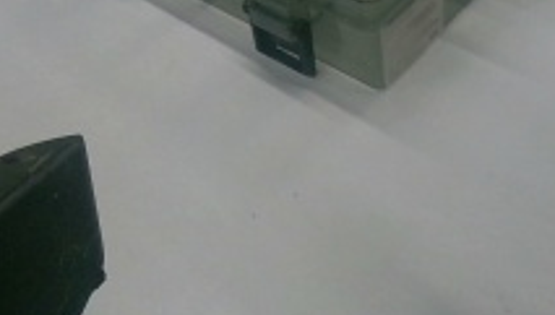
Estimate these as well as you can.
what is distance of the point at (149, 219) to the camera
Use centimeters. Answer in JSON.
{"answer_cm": 19.0}
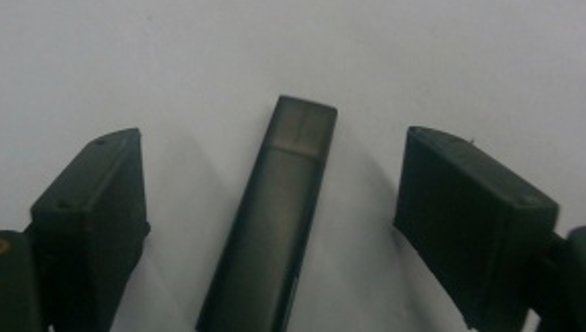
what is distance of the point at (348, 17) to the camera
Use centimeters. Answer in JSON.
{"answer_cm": 13.6}
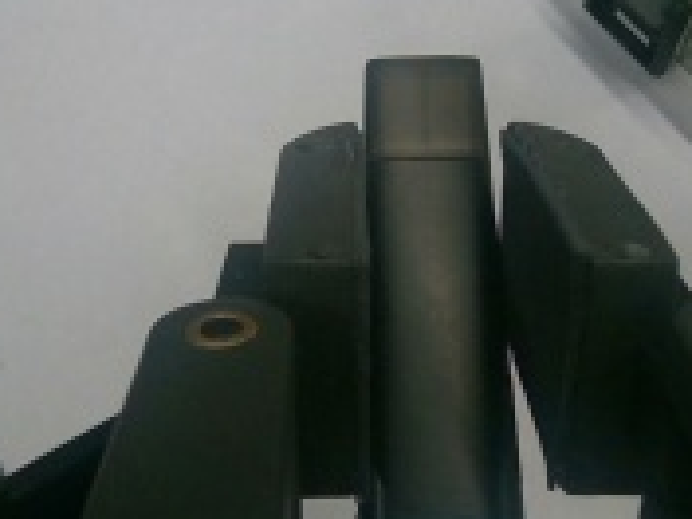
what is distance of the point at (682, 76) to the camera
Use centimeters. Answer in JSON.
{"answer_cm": 20.7}
